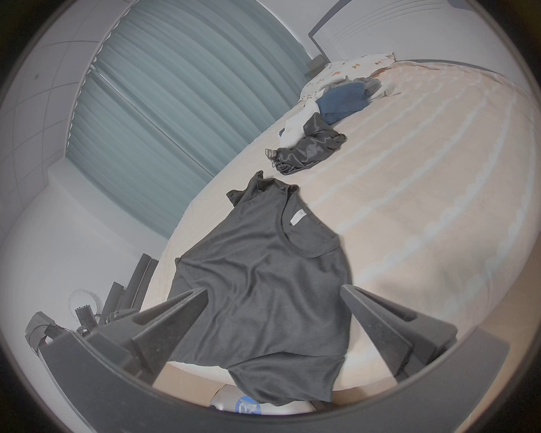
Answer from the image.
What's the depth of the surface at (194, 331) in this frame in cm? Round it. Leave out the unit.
26

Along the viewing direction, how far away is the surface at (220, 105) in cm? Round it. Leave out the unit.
122

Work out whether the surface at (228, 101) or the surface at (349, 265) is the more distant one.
surface at (228, 101)

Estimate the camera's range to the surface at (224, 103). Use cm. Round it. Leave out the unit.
121

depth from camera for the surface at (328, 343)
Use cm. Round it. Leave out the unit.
12

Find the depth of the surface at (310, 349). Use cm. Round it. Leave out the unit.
12

